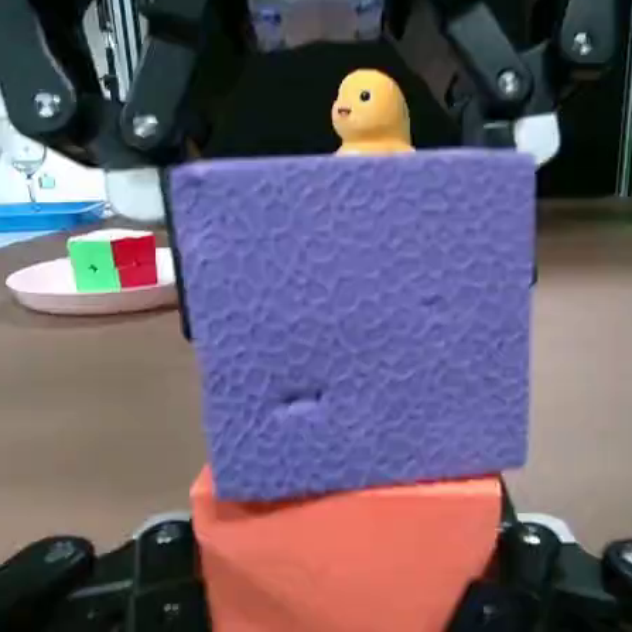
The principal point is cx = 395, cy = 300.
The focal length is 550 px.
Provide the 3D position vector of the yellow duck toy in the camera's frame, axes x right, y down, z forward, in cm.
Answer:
(-3.8, -27.0, 79.9)
